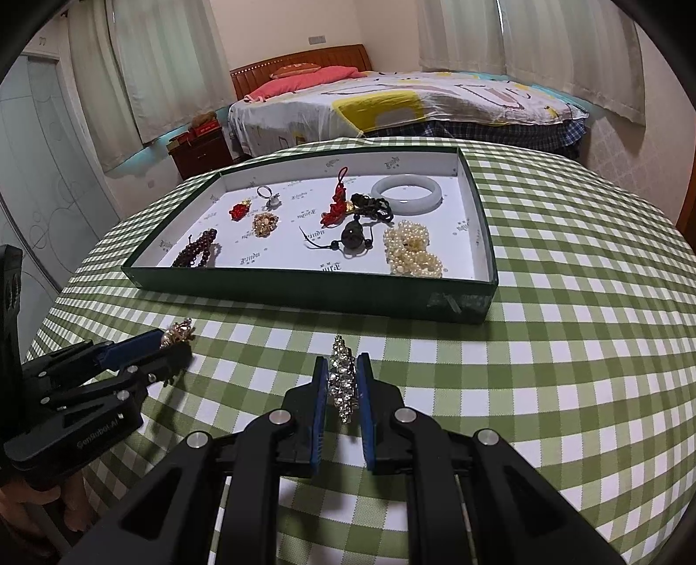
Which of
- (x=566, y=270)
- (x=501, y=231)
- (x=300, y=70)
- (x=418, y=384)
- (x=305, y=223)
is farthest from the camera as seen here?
(x=300, y=70)

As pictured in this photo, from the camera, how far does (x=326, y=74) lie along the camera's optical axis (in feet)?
5.468

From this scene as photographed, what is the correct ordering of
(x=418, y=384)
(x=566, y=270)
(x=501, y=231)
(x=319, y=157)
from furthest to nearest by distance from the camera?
(x=319, y=157), (x=501, y=231), (x=566, y=270), (x=418, y=384)

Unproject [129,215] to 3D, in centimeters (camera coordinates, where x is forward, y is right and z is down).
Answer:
(189.6, -207.6, -69.1)

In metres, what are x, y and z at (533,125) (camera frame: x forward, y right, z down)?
(0.690, 0.688, -0.591)

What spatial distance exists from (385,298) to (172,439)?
15.5 cm

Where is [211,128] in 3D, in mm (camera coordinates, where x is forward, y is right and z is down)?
(1670, -1056, -1232)

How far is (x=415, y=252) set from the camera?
179 millimetres

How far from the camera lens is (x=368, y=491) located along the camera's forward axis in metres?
0.091

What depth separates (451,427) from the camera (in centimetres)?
10.6

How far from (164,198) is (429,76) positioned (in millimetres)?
1479

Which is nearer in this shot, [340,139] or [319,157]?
[319,157]

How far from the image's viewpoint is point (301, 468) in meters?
0.059

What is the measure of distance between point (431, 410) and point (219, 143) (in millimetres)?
2267

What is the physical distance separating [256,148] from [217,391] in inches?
60.42

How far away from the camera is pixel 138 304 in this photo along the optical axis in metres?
0.218

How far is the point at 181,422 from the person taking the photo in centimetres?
12.4

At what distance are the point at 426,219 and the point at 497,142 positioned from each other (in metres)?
0.730

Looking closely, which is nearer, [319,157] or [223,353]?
[223,353]

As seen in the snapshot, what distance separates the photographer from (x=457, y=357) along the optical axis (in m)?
0.131

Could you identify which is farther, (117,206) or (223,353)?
(117,206)

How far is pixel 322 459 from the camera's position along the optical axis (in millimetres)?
105

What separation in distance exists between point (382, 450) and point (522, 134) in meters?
1.049
